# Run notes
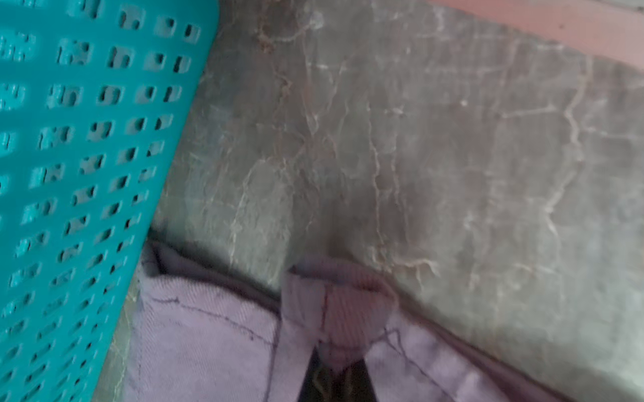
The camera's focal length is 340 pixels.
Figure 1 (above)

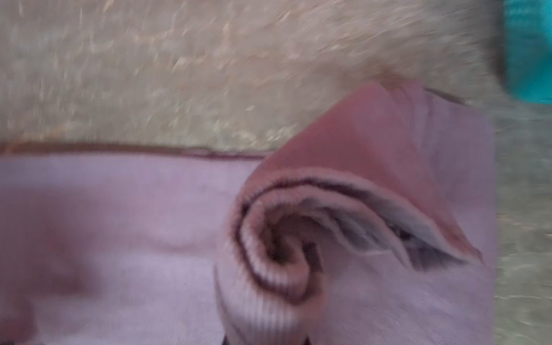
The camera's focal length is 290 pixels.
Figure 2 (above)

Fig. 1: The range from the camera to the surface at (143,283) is 0.157m.
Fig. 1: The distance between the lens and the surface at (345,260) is 0.127m.
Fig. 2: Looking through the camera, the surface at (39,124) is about 0.314m away.
